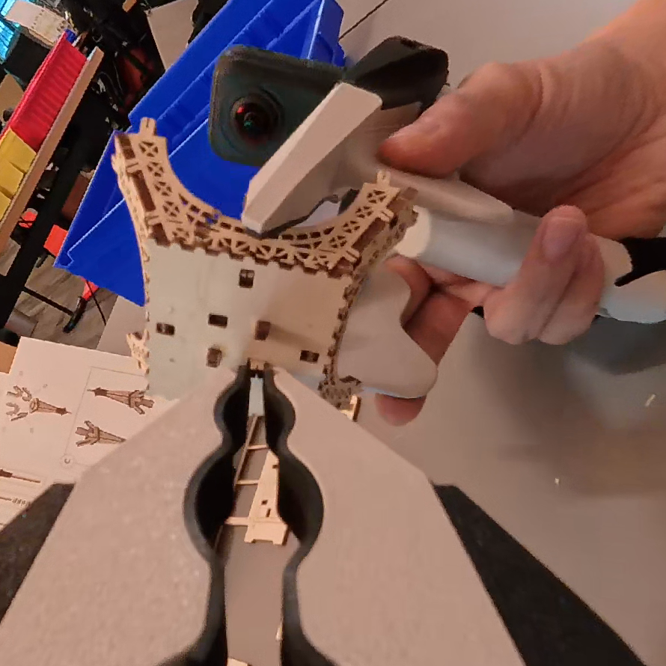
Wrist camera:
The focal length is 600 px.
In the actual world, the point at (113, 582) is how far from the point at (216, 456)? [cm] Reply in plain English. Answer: The estimated distance from the point at (216, 456) to the point at (113, 582) is 3.1 cm.
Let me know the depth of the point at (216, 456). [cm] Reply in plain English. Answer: The point at (216, 456) is at a depth of 9.9 cm.
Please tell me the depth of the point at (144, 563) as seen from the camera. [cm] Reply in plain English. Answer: The camera sees the point at (144, 563) at a depth of 7.5 cm.
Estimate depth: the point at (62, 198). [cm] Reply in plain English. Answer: The point at (62, 198) appears at a camera distance of 198.8 cm.
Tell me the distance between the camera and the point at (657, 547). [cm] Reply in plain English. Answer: The image puts the point at (657, 547) at a depth of 20.5 cm.
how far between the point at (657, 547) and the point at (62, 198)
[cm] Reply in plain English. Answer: distance from the point at (657, 547) to the point at (62, 198) is roughly 211.1 cm
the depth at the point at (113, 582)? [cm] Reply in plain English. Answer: The range from the camera to the point at (113, 582) is 7.1 cm.
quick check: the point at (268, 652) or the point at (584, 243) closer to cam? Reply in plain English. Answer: For the point at (268, 652) versus the point at (584, 243), closer to the camera is the point at (584, 243).
